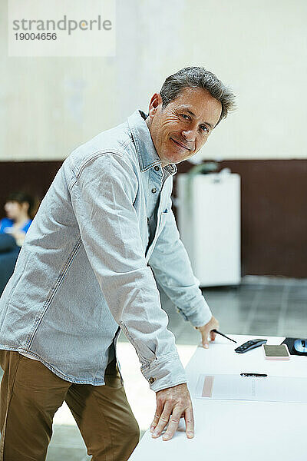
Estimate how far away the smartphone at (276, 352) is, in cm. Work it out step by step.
Opposite edges: (264, 351), (289, 352)
Real size across the view ≈ 7.0 cm
Size in pixels = √((289 - 264)² + (352 - 351)²) = 25 px
Focal length ≈ 1140 px
Depth = focal length · real size / size in pixels = 1140 · 7.0 / 25 = 319.2 cm
